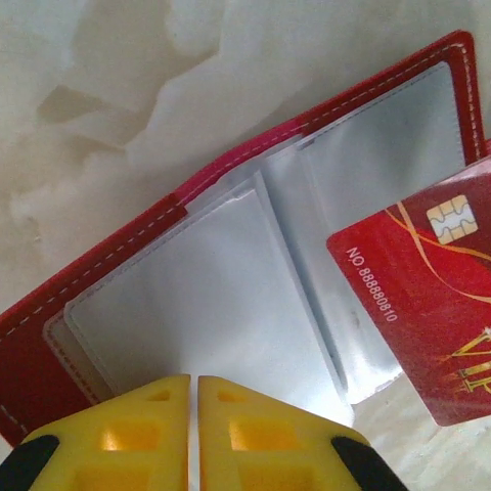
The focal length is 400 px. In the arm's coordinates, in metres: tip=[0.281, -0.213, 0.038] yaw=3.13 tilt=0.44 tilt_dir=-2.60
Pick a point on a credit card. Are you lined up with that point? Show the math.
Credit card: at (444, 317)
Where the gripper would land: (162, 348)
Offset right in the picture: about 0.067 m
Offset up in the picture: about 0.013 m
Picture right, in the arm's axes = (cos(yaw), sin(yaw)) = (cos(3.13), sin(3.13)) = (-1.000, 0.012)
Picture up, in the arm's axes = (-sin(yaw), cos(yaw)) = (-0.012, -1.000)
Move = offset right * picture right + offset up * picture up = 0.067 * (-1.000, 0.012) + 0.013 * (-0.012, -1.000) = (-0.067, -0.012) m
Goal = tip + move = (0.281, -0.213) + (-0.067, -0.012) = (0.214, -0.225) m
Length of the move = sqrt((-0.067)^2 + (-0.012)^2) = 0.068 m
Lined up (within 0.02 m)? 0.068 >= 0.02, so no
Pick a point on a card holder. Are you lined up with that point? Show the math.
Card holder: at (209, 276)
Where the gripper would land: (162, 348)
Offset right in the picture: about 0.006 m
Offset up in the picture: about 0.027 m
Picture right, in the arm's axes = (cos(yaw), sin(yaw)) = (cos(3.13), sin(3.13)) = (-1.000, 0.012)
Picture up, in the arm's axes = (-sin(yaw), cos(yaw)) = (-0.012, -1.000)
Move = offset right * picture right + offset up * picture up = 0.006 * (-1.000, 0.012) + 0.027 * (-0.012, -1.000) = (-0.006, -0.027) m
Goal = tip + move = (0.281, -0.213) + (-0.006, -0.027) = (0.275, -0.240) m
Length of the move = sqrt((-0.006)^2 + (-0.027)^2) = 0.028 m
Lined up (within 0.02 m)? 0.028 >= 0.02, so no
